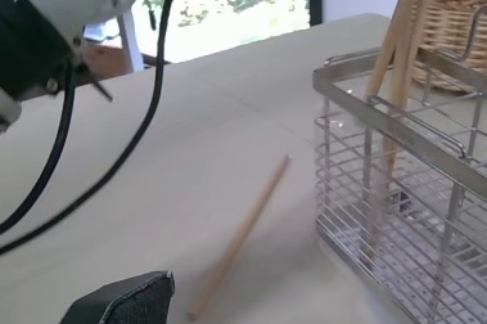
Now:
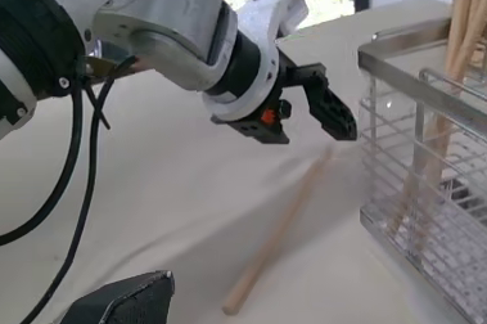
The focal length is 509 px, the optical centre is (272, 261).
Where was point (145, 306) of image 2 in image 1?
on the gripper
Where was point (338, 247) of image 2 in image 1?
[296, 254]
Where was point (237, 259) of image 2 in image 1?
[199, 266]
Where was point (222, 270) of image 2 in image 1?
[186, 277]
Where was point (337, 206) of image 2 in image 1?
[294, 215]
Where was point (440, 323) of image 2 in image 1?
out of view
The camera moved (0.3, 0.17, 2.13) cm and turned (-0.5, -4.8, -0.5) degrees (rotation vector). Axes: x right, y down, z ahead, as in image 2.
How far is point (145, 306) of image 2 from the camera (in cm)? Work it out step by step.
In image 1: it moves with the camera, so can't triangulate
Depth by eye ≈ 8.7 cm
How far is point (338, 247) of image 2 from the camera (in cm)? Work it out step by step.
In image 1: (296, 254)
Lens distortion: small
With the camera's turn undone = (296, 254) rotated by (0.5, 4.8, 0.5) degrees = (339, 250)
Disparity in y = 250 - 247 = 3 px, too small to triangulate
Depth by eye ≈ 37.3 cm
